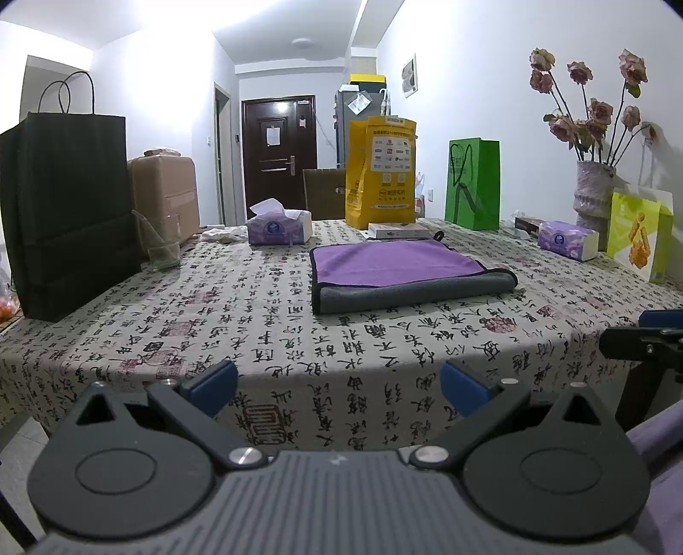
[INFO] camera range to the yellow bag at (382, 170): 78.7 centimeters
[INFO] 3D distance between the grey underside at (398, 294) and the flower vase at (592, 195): 67.9 centimeters
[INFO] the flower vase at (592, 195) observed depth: 61.8 centimeters
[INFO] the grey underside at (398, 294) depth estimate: 39.0 centimeters
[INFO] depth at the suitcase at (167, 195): 61.5 centimeters
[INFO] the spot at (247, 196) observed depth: 485.2 centimeters
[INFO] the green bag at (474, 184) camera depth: 82.1 centimeters
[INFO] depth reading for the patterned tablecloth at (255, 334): 33.2 centimeters
